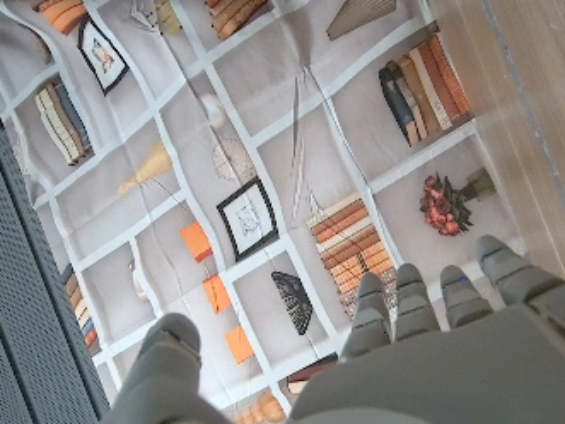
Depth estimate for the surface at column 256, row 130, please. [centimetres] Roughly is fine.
69 cm.

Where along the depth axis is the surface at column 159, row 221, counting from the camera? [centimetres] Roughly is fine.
77 cm.

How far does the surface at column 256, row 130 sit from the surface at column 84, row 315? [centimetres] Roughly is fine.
51 cm.

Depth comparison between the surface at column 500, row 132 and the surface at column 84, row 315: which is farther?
The surface at column 84, row 315.

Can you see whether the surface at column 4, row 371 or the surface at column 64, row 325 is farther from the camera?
The surface at column 64, row 325.

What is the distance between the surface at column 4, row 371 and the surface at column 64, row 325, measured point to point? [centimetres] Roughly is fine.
24 cm.

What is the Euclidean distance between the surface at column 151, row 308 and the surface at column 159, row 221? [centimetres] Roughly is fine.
16 cm.

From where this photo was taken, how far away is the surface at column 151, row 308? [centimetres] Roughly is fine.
79 cm.

